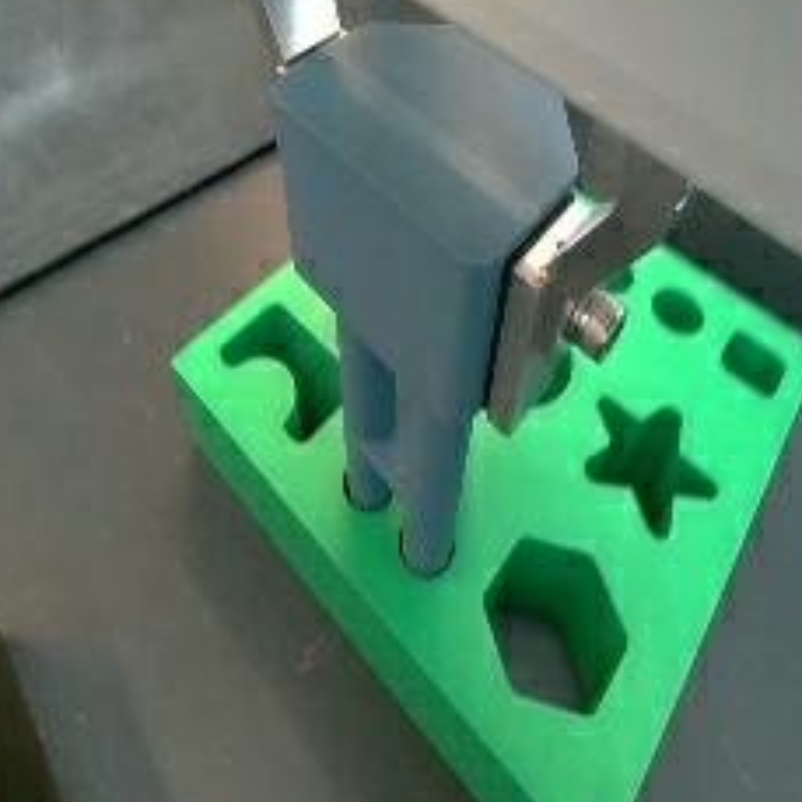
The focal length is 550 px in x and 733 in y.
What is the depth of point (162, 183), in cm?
38.9
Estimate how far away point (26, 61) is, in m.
0.353
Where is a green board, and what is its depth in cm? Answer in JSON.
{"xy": [614, 520], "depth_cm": 22.3}
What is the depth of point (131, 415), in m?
0.304
